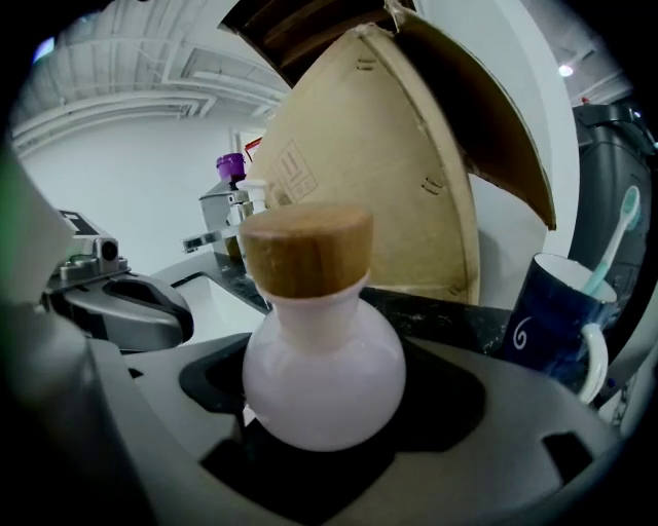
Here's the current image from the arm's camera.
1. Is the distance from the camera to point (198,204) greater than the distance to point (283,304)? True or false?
True
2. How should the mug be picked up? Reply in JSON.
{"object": "mug", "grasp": "by the handle", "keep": "upright", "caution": "a toothbrush is standing in it and could fall out"}
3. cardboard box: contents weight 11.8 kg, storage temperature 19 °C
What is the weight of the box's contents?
11.8 kg
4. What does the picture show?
A round white bottle with a wooden lid stands in front of the camera, with a cardboard box, a sink and a dark blue mug holding a toothbrush behind it.
